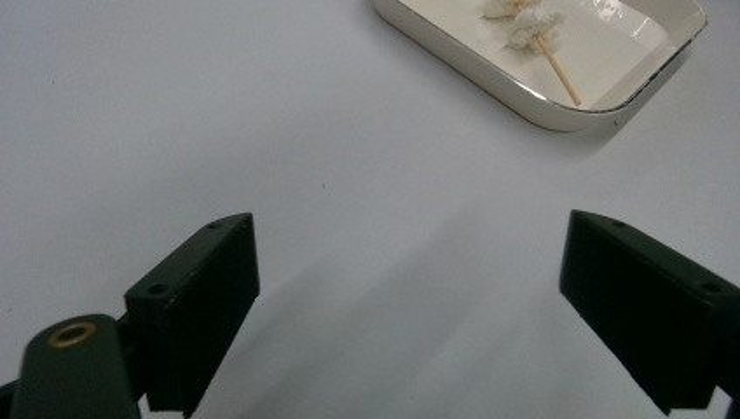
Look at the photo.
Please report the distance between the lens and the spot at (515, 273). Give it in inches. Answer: approximately 5.3 inches
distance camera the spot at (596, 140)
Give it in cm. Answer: approximately 17.3 centimetres
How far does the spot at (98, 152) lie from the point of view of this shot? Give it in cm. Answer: approximately 14.4 centimetres
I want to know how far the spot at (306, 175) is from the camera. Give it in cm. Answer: approximately 14.8 centimetres
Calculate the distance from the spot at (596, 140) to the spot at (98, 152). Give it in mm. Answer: approximately 210 millimetres
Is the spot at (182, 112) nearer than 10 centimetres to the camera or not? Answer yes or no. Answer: no
